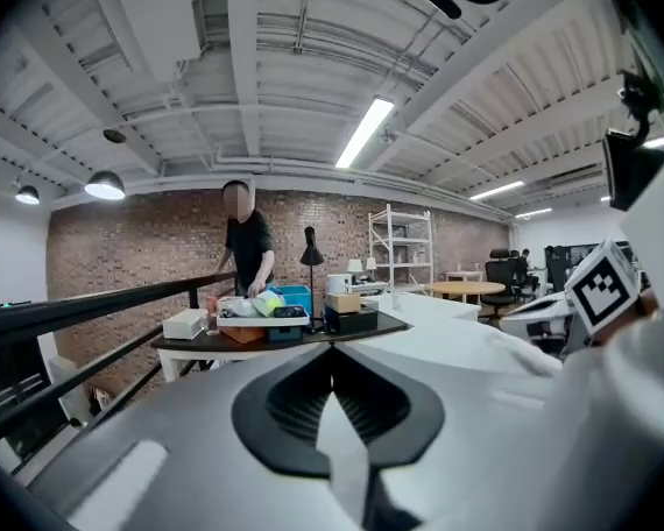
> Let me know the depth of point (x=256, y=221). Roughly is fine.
124cm
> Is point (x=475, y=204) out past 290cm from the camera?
yes
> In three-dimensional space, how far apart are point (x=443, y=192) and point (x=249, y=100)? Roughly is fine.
396cm
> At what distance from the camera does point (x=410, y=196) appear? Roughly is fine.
359cm
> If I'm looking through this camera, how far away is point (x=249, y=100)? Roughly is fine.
130cm
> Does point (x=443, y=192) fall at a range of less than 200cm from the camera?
no
